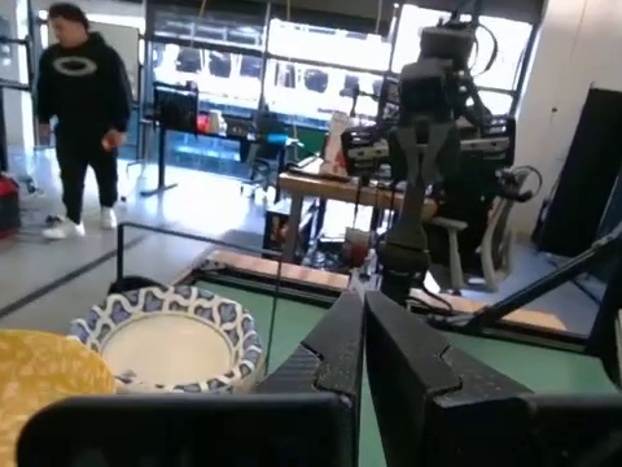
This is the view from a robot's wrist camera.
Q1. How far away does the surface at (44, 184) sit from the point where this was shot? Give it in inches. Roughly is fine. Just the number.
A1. 166

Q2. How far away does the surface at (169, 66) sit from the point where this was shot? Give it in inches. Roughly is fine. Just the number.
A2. 197

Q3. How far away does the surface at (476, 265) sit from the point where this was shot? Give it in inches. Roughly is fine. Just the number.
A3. 104

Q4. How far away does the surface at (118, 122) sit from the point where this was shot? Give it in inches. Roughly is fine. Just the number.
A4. 122

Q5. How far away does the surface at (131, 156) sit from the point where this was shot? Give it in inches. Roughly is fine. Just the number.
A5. 208

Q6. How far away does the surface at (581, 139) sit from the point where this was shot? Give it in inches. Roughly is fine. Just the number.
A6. 189

